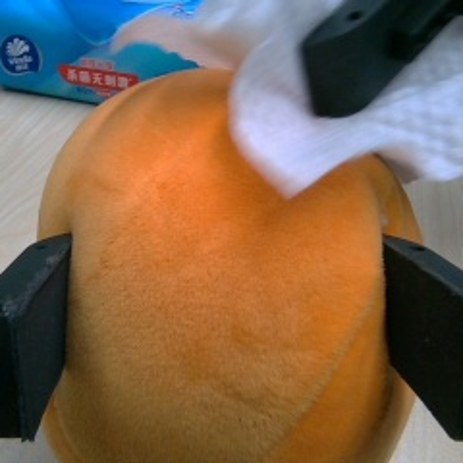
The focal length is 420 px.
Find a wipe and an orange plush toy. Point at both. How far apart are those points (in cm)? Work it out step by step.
Wipe: pixel (436, 126), depth ≈ 9.3 cm
Orange plush toy: pixel (228, 369), depth ≈ 7.2 cm
Offset in the image plane ≈ 6.8 cm
Depth offset = 9.3 - 7.2 = 2.1 cm
Total distance = √(offset in the image plane² + depth offset²) = √(6.8² + 2.1²) = 7.1 cm
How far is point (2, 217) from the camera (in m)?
0.230
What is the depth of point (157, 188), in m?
0.081
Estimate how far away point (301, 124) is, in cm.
9.5
